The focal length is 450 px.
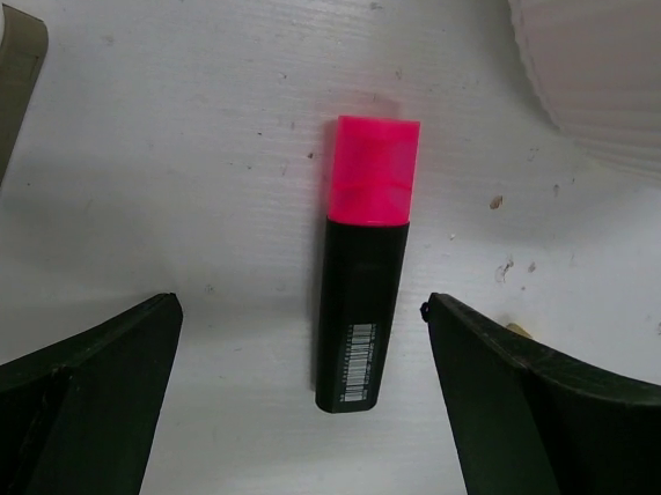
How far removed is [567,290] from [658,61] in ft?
0.376

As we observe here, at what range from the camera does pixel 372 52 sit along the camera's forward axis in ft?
0.460

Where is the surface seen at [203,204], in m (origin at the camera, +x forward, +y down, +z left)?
(0.142, -0.014, 0.040)

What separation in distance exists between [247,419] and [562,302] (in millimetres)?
134

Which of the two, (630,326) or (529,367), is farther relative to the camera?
(630,326)

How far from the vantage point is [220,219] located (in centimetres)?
14.5

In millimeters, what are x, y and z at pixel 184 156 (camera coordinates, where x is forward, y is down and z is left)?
(137, -28, 44)

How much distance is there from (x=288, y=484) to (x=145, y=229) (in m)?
0.118

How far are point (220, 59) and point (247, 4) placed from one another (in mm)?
17

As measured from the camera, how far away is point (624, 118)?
10.6 cm

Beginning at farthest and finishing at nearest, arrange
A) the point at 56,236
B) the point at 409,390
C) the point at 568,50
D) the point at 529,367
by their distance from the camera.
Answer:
1. the point at 409,390
2. the point at 56,236
3. the point at 568,50
4. the point at 529,367

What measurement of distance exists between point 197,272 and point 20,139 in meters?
0.063

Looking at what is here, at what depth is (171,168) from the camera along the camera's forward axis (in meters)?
0.137

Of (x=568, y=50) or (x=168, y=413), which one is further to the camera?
(x=168, y=413)

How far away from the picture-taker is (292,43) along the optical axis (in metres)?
0.134

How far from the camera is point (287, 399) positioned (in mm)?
170

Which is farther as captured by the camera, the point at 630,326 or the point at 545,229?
the point at 630,326

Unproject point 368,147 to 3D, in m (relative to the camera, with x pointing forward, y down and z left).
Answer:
(0.134, -0.029, -0.011)

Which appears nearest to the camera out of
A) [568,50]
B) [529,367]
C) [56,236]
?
[529,367]

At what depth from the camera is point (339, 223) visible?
0.141 m

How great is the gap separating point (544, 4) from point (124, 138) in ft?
0.384

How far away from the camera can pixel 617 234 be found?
182 millimetres

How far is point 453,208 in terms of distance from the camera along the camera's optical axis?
0.162 meters
